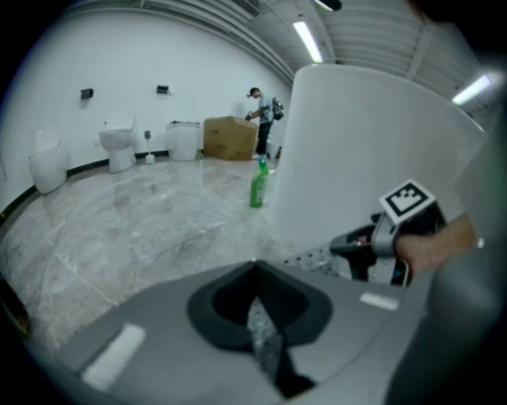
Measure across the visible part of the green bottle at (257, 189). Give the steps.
Real size ~ 22.1 cm
Edges: (254, 206), (263, 160)
Size in the image = sqrt((263 - 254)**2 + (206 - 160)**2) = 47 px
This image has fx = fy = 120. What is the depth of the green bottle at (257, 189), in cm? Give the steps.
Distance from the camera = focal length * real size / size in the image = 120 * 22.1 / 47 = 56.4 cm
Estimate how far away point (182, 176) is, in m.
0.844
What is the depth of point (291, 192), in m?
0.367
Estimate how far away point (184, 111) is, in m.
1.505
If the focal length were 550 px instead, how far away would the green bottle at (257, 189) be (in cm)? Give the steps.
Distance from the camera = focal length * real size / size in the image = 550 * 22.1 / 47 = 258.6 cm
